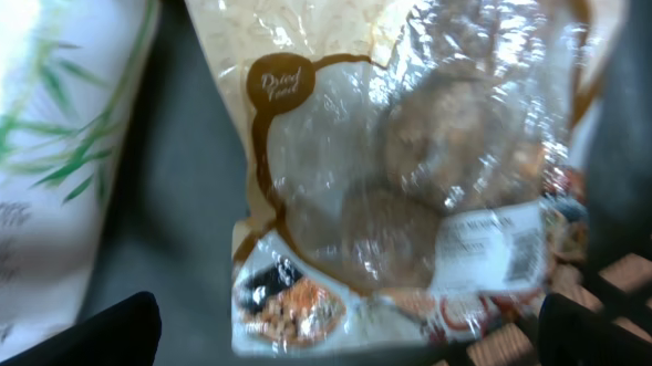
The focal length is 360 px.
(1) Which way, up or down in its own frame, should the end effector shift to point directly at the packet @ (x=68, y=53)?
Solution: up
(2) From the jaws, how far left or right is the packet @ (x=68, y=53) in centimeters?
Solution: left 7
